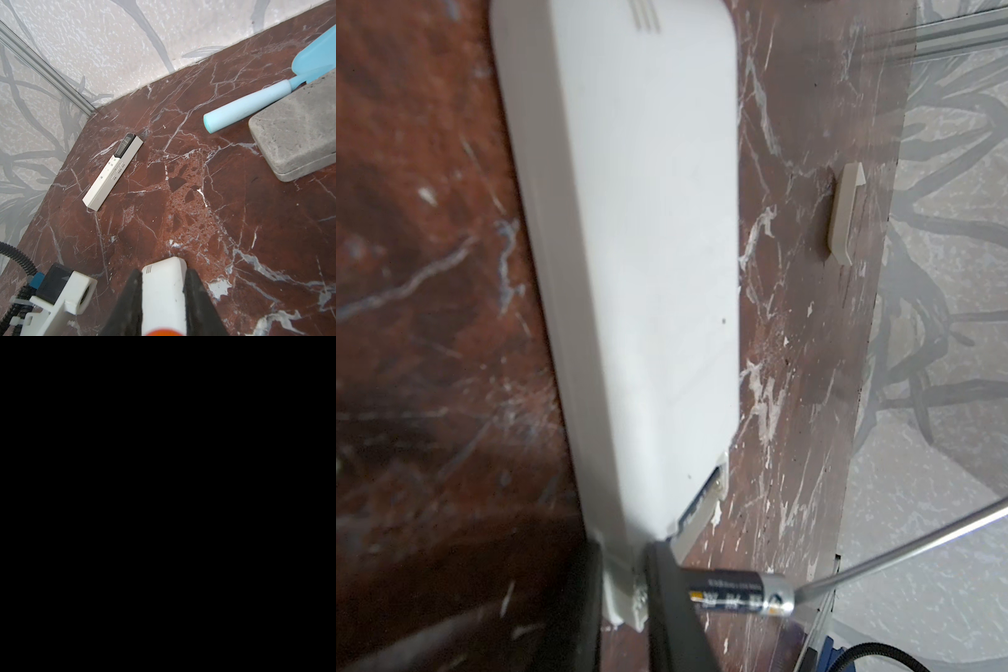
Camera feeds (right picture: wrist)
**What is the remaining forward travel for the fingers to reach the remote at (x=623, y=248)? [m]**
0.006 m

